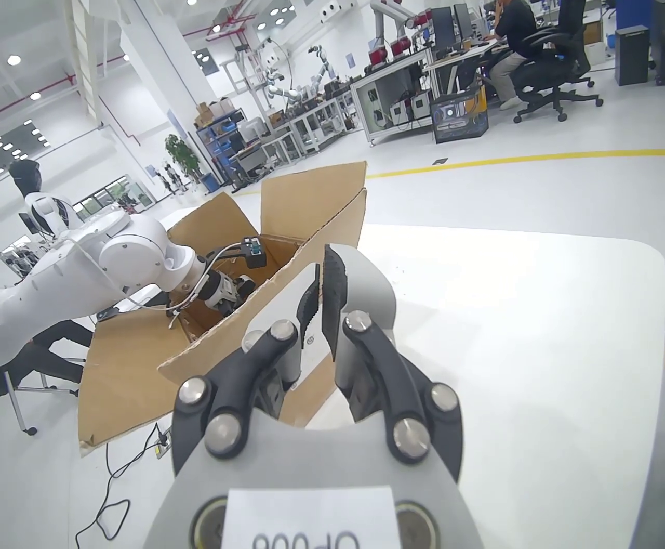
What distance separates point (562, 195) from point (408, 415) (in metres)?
1.858

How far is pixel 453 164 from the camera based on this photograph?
2138 millimetres

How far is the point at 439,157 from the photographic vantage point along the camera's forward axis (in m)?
2.356

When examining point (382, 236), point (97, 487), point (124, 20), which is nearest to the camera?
point (382, 236)

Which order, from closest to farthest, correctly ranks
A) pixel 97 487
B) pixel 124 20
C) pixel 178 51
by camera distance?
pixel 97 487
pixel 124 20
pixel 178 51

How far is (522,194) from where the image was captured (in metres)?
1.447

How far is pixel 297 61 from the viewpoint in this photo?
18.644 feet

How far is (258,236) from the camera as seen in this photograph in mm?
542

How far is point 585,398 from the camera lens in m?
0.236

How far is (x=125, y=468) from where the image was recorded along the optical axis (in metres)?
1.119

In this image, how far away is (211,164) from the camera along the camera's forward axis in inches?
240.10

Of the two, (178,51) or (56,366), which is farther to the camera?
(178,51)

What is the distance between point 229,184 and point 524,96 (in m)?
5.883

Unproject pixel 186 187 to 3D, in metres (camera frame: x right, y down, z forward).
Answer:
(-3.687, -2.137, 6.648)

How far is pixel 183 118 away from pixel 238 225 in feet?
23.181

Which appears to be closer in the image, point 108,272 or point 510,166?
point 108,272

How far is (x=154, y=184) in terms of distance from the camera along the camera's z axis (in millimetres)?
6391

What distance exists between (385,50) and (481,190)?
9.127 ft

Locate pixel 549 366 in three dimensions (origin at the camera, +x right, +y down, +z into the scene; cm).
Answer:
(26.6, 11.7, 27.4)

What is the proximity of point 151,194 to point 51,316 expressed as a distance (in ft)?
24.773

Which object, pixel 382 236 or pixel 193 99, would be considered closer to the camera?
pixel 382 236

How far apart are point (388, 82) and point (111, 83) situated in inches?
279.25

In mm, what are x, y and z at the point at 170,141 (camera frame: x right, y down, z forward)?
(-3843, -3150, 6125)
